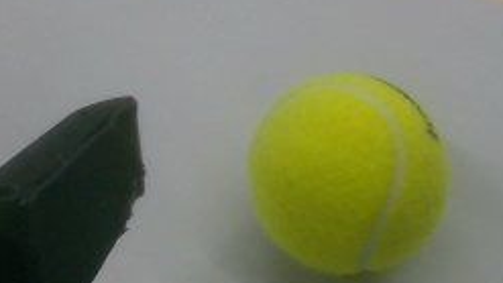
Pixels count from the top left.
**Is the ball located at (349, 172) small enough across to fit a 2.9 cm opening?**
no

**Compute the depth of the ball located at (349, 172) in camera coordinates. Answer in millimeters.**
124 mm

